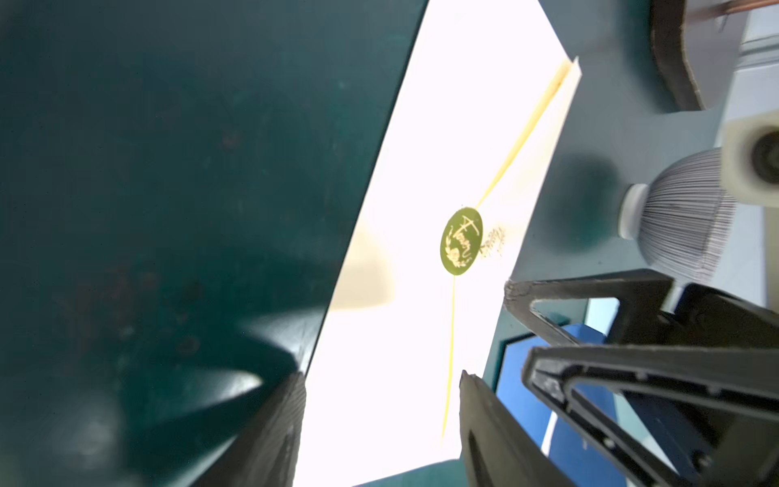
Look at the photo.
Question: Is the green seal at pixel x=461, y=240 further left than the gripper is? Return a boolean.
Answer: false

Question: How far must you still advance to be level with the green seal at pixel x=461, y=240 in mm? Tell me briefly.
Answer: Around 51 mm forward.

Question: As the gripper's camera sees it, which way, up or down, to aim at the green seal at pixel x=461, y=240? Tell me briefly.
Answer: Up, in the camera frame.

